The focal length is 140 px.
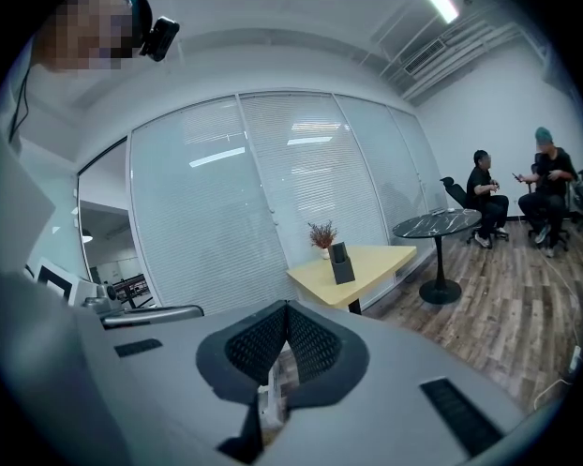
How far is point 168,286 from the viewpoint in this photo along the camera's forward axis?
0.849 m

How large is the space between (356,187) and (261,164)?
903 mm

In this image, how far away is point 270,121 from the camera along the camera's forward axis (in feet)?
3.606

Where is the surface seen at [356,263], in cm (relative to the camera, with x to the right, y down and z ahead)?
(36.2, 16.7, 73.9)

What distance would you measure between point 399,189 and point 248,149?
1.714m

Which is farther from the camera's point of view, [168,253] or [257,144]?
[257,144]

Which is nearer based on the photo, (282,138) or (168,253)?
(168,253)

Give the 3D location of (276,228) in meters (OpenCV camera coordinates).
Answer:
(-0.110, -0.035, 1.060)

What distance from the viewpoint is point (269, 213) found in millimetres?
1072

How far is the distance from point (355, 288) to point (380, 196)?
4.088ft

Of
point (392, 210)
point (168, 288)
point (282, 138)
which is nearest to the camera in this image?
point (168, 288)

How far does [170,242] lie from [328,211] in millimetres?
1296

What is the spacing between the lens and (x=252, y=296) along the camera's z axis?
1013 millimetres

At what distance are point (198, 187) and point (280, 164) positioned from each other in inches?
26.85

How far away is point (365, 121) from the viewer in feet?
4.495

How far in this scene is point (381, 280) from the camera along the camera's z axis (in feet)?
1.705

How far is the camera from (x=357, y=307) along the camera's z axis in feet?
2.709

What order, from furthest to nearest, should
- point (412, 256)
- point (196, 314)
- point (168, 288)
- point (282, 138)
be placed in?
point (282, 138)
point (168, 288)
point (412, 256)
point (196, 314)

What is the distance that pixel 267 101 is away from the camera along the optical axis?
1.100 metres

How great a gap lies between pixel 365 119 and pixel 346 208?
127.9 cm

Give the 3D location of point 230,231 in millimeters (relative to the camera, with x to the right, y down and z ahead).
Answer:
(-453, -13, 995)

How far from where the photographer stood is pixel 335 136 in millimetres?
1248

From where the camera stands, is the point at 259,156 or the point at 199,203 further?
the point at 259,156
